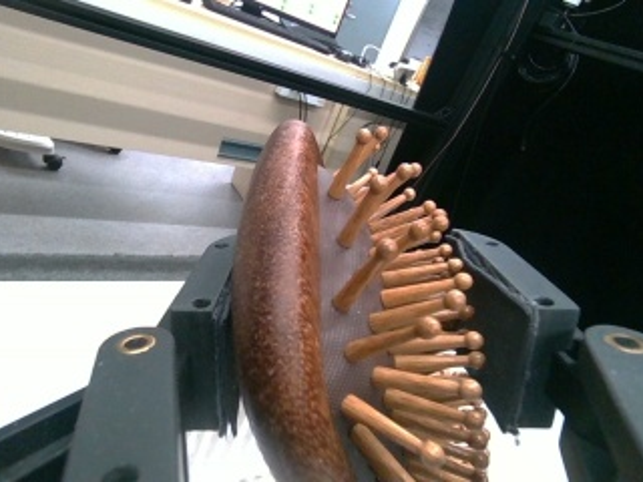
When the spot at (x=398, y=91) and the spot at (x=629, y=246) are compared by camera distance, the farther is the spot at (x=398, y=91).
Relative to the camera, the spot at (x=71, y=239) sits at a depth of 128 cm.
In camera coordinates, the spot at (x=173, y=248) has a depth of 145 cm.
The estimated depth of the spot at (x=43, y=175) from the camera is 151 cm.
